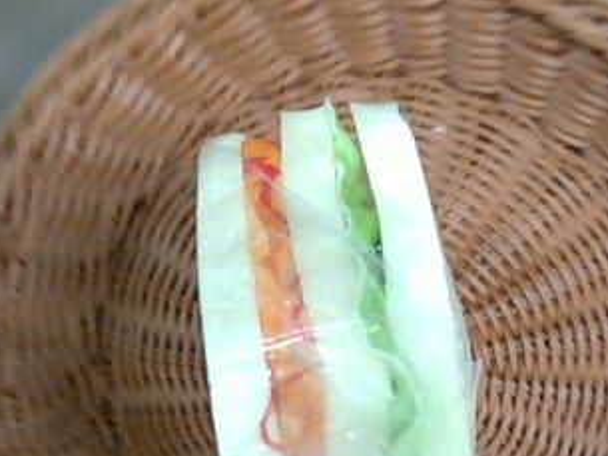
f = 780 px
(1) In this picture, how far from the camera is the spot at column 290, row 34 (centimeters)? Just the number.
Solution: 27.0
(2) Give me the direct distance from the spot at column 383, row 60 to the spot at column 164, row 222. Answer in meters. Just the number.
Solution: 0.100
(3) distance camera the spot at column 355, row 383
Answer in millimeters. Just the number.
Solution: 130
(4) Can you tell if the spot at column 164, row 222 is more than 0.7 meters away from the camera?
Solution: No
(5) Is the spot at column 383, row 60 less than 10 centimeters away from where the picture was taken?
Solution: No
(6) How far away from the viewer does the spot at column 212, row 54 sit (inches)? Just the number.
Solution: 10.7
